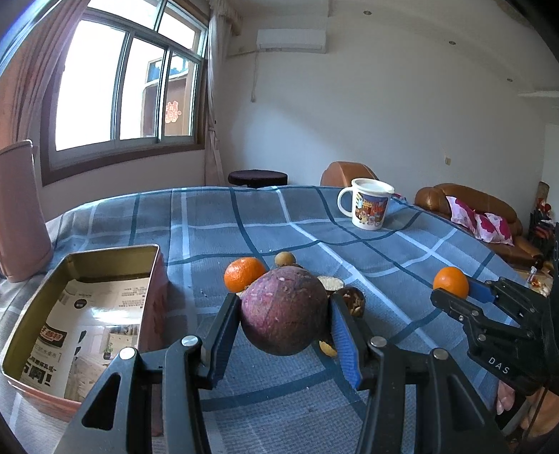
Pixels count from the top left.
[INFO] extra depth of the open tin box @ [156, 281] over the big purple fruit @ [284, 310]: 9.3 cm
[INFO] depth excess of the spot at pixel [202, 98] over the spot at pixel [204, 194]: 158.4 cm
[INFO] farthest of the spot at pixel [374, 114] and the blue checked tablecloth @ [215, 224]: the spot at pixel [374, 114]
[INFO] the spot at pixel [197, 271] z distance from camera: 26.2 cm
